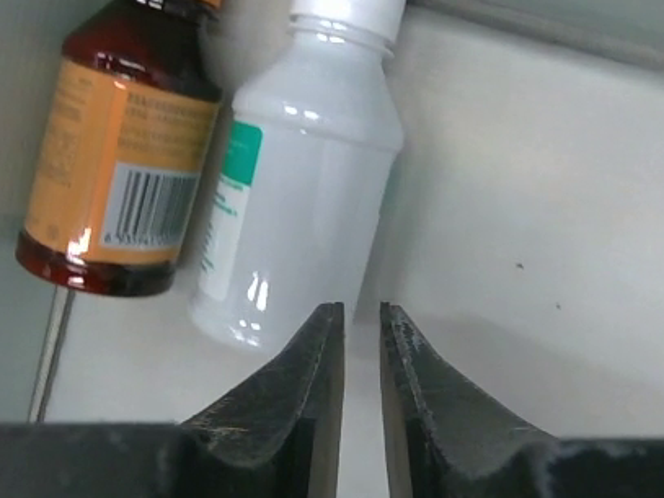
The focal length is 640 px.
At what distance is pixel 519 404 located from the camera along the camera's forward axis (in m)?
0.19

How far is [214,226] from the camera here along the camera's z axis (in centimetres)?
16.3

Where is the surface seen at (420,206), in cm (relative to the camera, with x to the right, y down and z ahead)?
(2.6, -1.2, 18.7)

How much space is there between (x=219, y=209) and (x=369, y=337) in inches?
2.51

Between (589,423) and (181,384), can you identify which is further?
(181,384)

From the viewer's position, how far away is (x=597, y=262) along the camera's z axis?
17.5cm

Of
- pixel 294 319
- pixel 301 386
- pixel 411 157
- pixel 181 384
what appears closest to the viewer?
pixel 301 386

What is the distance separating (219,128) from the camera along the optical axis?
0.20 m

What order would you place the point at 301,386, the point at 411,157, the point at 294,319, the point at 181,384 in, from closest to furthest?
the point at 301,386
the point at 294,319
the point at 411,157
the point at 181,384

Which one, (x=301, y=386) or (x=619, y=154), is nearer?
(x=301, y=386)

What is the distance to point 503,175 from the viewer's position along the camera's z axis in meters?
0.18

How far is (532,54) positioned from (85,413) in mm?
186

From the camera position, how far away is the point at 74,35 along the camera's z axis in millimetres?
168

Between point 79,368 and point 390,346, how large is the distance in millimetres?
148

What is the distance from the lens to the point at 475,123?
0.18 m

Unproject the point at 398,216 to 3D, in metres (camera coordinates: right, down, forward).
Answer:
(0.020, -0.010, 0.189)

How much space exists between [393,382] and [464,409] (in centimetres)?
1.8

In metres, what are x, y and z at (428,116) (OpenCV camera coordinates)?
(0.028, -0.038, 0.183)

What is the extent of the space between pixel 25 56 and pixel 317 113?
8.0 cm

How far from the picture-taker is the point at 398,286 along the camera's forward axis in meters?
0.19

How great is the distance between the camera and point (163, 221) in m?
0.18

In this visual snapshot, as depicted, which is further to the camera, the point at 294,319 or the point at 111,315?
the point at 111,315
